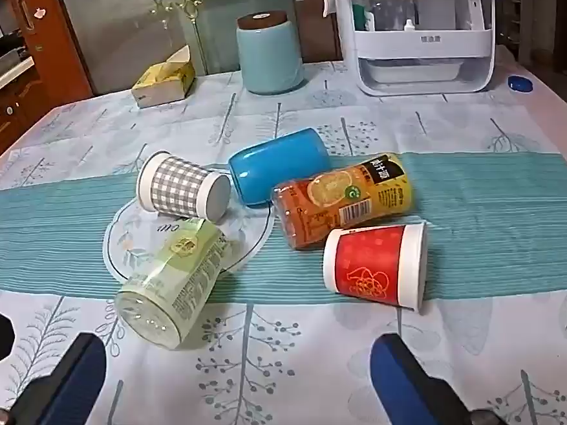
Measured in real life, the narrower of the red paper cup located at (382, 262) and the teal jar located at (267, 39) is the red paper cup.
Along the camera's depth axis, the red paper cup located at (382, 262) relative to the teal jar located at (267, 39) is closer.
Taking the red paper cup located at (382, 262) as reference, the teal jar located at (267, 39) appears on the left side in the photo.
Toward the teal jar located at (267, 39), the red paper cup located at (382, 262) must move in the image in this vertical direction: up.
